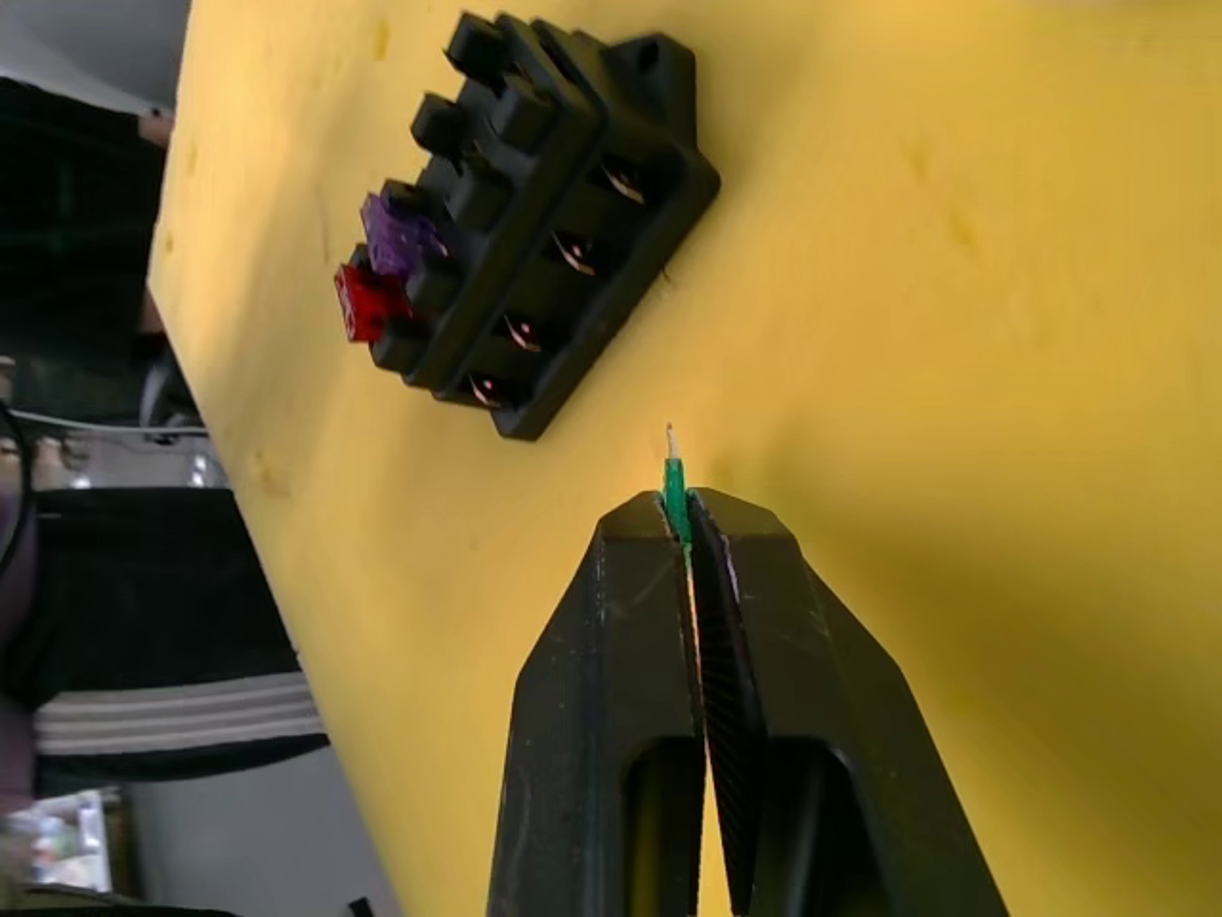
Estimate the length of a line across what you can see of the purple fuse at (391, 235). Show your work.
Real span ~ 1.4 cm
Edge pixels: (366, 241), (436, 227)
Span in the image = sqrt((436 - 366)**2 + (241 - 227)**2) = 71 px
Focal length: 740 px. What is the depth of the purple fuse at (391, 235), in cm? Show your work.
Distance from the camera = focal length * real span / span in the image = 740 * 1.4 / 71 = 14.6 cm
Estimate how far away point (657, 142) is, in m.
0.128
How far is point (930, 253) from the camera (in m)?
0.101
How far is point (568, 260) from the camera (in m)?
0.141
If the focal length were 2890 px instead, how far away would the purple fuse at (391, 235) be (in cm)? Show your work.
Distance from the camera = focal length * real span / span in the image = 2890 * 1.4 / 71 = 57.0 cm
